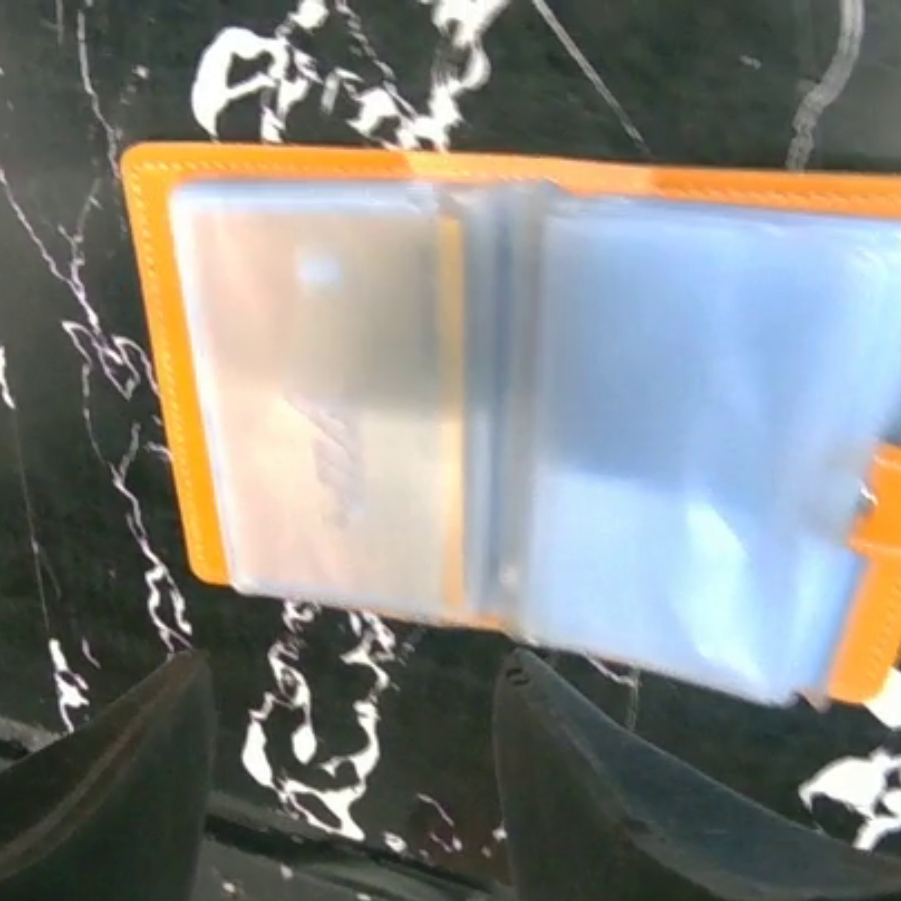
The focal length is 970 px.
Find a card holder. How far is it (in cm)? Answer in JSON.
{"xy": [560, 389], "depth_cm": 17.9}
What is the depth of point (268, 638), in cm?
25.7
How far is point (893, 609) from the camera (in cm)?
18.0
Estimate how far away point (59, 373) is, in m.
0.229
